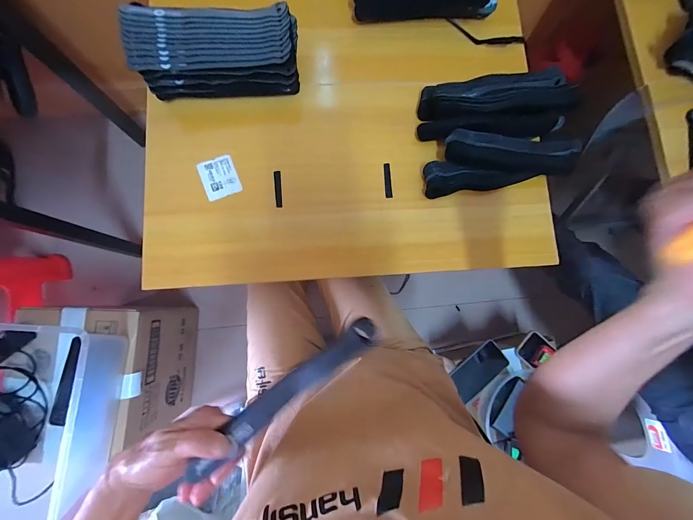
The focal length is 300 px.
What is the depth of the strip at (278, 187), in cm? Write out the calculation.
Endpoints: (276, 170), (279, 208)
Physical size: about 5.4 cm
Size in pixels = sqrt((279 - 276)^2 + (208 - 170)^2) = 38 px
Distance from the camera = focal length * physical size / size in pixels = 300 * 5.4 / 38 = 42.6 cm
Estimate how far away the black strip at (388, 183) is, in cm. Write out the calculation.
Endpoints: (386, 163), (389, 198)
Physical size: about 5.3 cm
Size in pixels = sqrt((389 - 386)^2 + (198 - 163)^2) = 35 px
Distance from the camera = focal length * physical size / size in pixels = 300 * 5.3 / 35 = 45.4 cm
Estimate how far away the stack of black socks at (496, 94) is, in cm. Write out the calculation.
Endpoints: (417, 104), (577, 88)
Physical size: about 24.0 cm
Size in pixels = sqrt((577 - 417)^2 + (104 - 88)^2) = 161 px
Distance from the camera = focal length * physical size / size in pixels = 300 * 24.0 / 161 = 44.7 cm
